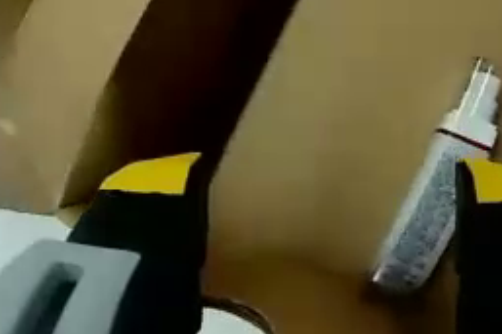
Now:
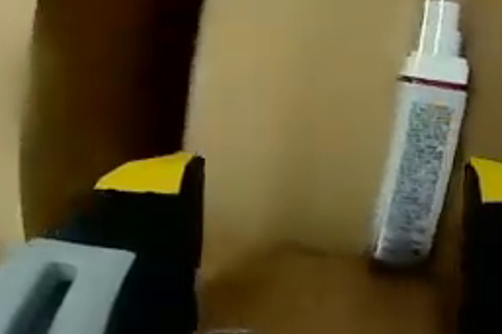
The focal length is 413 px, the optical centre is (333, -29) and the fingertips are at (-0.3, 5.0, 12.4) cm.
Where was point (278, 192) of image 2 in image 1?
[304, 214]
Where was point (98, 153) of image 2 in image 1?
[153, 136]
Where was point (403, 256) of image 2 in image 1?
[398, 284]
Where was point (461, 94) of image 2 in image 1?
[485, 154]
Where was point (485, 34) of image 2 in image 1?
out of view
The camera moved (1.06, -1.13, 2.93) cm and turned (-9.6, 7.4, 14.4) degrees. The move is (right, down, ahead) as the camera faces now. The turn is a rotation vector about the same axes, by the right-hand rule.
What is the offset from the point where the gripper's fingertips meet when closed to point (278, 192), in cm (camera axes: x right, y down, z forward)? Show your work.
Same point in image 1: (304, 214)
Lens distortion: too large to triangulate
Depth by eye ~ 17.1 cm
Right of the camera ~ -2.6 cm
Down from the camera ~ 10.3 cm
From the fingertips = (right, down, depth) - fingertips = (-2.6, 10.3, 17.1) - (-0.3, 5.0, 12.4) = (-2.3, 5.3, 4.7) cm
Between the fingers? no
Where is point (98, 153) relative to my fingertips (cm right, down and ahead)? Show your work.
Same point in image 1: (153, 136)
Lens distortion: too large to triangulate
Depth by eye ~ 12.9 cm
Right of the camera ~ -9.1 cm
Down from the camera ~ 7.0 cm
From the fingertips = (right, down, depth) - fingertips = (-9.1, 7.0, 12.9) - (-0.3, 5.0, 12.4) = (-8.8, 2.0, 0.5) cm
Between the fingers? no
